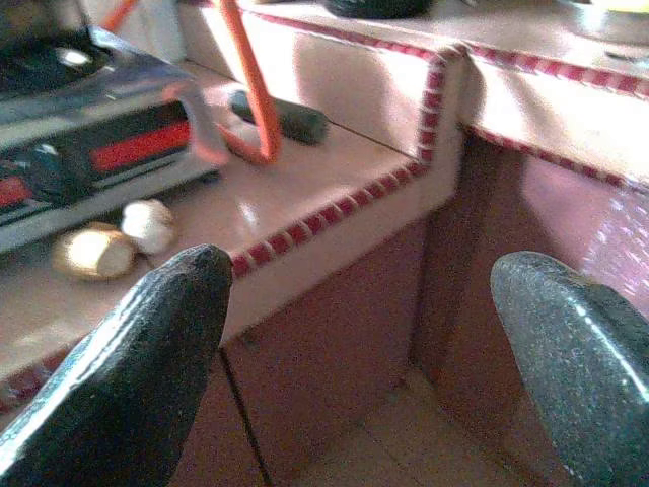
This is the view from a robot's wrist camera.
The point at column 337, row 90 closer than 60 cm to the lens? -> Yes.
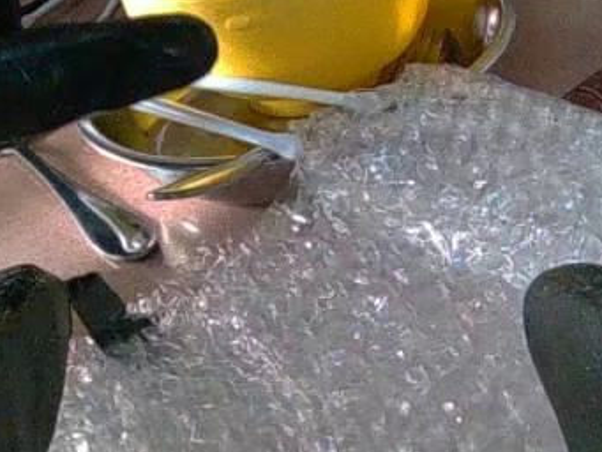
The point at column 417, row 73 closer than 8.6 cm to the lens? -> No.
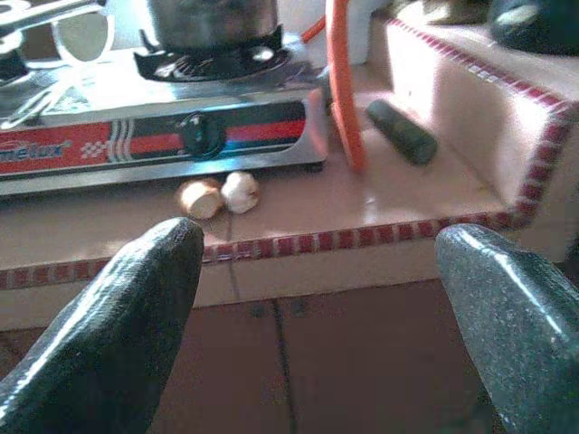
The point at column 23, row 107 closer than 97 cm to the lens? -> Yes.
